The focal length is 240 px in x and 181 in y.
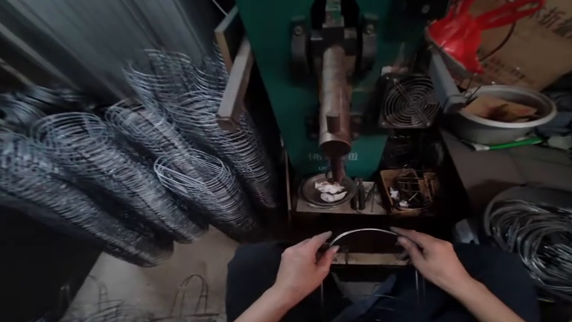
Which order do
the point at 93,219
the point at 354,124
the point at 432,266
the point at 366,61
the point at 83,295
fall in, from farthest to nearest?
the point at 83,295, the point at 93,219, the point at 354,124, the point at 366,61, the point at 432,266

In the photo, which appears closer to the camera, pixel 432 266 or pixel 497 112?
pixel 432 266

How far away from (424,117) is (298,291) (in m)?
0.58

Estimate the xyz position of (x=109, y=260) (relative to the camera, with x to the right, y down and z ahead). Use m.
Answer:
(-0.750, 0.569, 1.083)

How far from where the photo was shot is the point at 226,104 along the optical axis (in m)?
0.47

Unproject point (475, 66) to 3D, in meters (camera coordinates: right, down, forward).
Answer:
(0.408, -0.269, 0.514)

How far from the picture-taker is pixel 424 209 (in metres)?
0.76

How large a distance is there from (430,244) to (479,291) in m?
0.10

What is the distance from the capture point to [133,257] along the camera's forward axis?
1.03m

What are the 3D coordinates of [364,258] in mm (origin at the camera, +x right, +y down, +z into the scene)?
(281, 466, 777)

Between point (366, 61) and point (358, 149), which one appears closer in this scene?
point (366, 61)

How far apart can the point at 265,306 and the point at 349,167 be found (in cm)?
75.2

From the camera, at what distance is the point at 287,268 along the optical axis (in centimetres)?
31.6

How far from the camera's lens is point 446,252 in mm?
297

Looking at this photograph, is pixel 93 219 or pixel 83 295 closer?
pixel 93 219

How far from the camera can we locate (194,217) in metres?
1.04

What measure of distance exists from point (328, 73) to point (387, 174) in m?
0.62

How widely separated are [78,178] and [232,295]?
60.7cm

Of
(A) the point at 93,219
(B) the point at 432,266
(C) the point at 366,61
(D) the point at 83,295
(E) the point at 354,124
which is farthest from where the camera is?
(D) the point at 83,295

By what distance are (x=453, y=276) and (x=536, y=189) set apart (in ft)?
1.73

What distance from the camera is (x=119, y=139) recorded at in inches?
27.53

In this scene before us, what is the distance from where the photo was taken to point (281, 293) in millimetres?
292

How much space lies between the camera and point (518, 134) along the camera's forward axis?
0.76 metres
